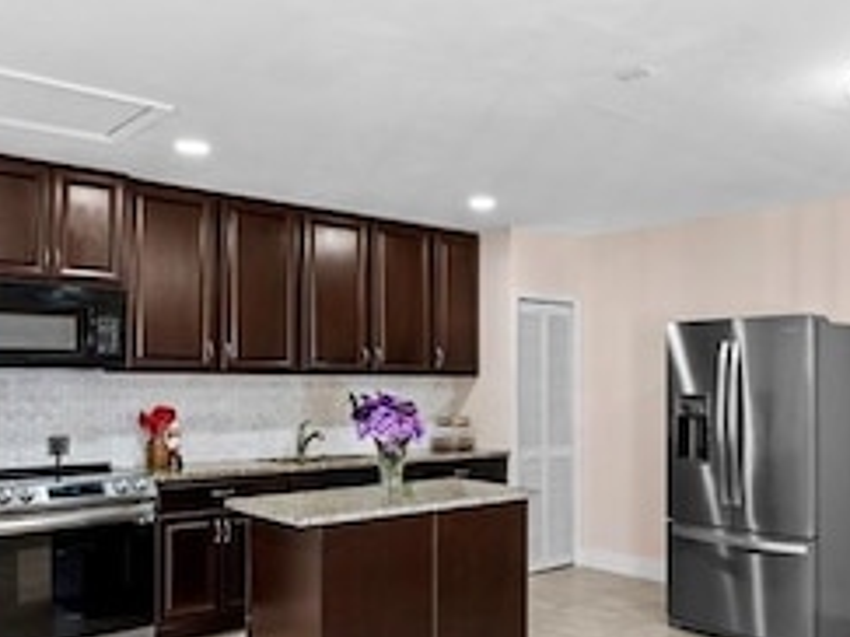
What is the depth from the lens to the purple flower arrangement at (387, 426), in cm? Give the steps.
Edges: (351, 421), (424, 421)
Physical span across the view ≈ 29.3 cm
Span in the image = 424 − 351 = 73 px
Focal length ≈ 930 px
Distance from the camera = focal length × physical span ÷ span in the image = 930 × 29.3 ÷ 73 = 373.3 cm
